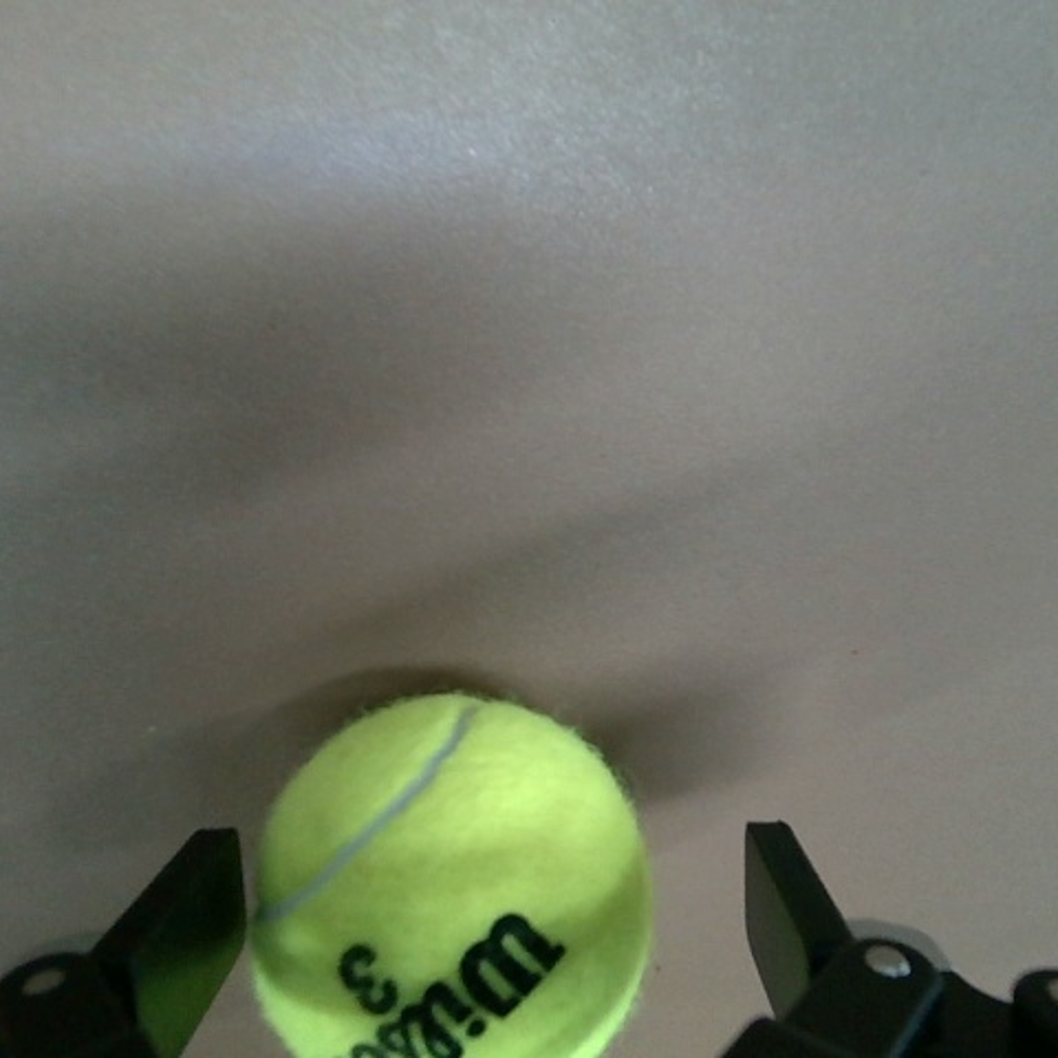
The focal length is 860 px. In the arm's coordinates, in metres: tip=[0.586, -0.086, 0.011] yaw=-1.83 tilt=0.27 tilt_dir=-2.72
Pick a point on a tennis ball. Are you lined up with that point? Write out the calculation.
Tennis ball: pixel (455, 902)
Going straight down, the gripper lands at: (489, 810)
Error right in the picture ≈ -0.010 m
Error up in the picture ≈ 0.023 m, ignoring height (the point only appears below the landing spot because of the viewpoint)
Picture right, in the arm's axes = (cos(yaw), sin(yaw)) = (cos(-1.83), sin(-1.83)) = (-0.256, -0.967)
Picture up, in the arm's axes = (-sin(yaw), cos(yaw)) = (0.967, -0.256)
Move = error right × picture right + error up × picture up = -0.010 × (-0.256, -0.967) + 0.023 × (0.967, -0.256) = (0.025, 0.004) m
Goal = tip + move = (0.586, -0.086) + (0.025, 0.004) = (0.611, -0.082) m
Length of the move = √(0.025² + 0.004²) = 0.025 m
Lined up (within 0.02 m)? 0.025 ≥ 0.02, so no
